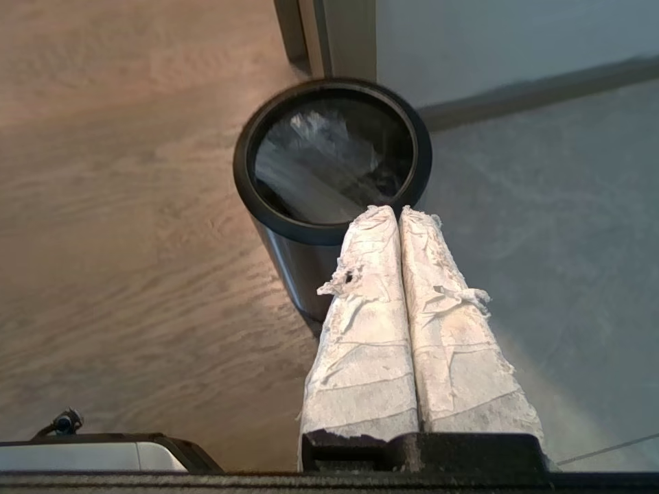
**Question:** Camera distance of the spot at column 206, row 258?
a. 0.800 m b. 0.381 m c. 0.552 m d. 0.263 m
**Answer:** a

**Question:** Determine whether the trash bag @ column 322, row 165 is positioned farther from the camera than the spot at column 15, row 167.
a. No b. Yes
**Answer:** a

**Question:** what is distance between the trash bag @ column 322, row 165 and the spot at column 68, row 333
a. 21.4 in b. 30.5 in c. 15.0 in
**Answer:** a

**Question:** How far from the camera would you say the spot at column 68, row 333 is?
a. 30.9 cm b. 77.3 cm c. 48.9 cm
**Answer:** b

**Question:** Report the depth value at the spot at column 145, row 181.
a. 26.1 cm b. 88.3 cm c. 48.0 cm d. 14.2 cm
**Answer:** b

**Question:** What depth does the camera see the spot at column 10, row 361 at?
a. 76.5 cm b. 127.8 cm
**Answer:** a

